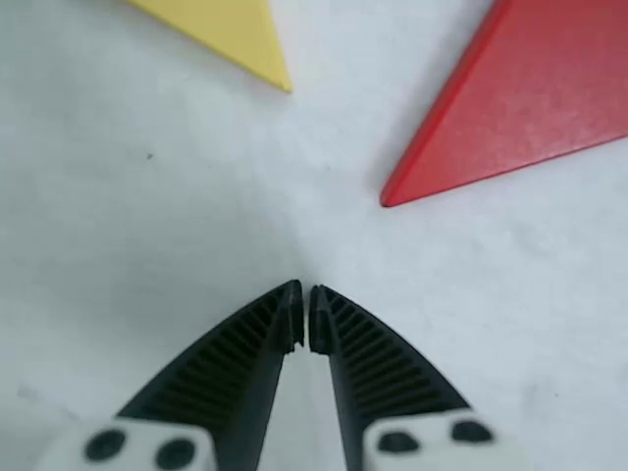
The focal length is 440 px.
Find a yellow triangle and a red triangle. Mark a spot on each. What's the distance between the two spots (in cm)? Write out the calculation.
Yellow triangle: at (227, 29), depth ≈ 9.2 cm
Red triangle: at (530, 98), depth ≈ 9.7 cm
Gap in the image plane ≈ 6.7 cm
Depth gap = 9.7 − 9.2 = 0.5 cm
Straight-line distance = √(gap in the image plane² + depth gap²) = √(6.7² + 0.5²) = 6.7 cm
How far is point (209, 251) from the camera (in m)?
0.12
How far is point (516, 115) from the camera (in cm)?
9.9
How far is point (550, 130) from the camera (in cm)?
10.0
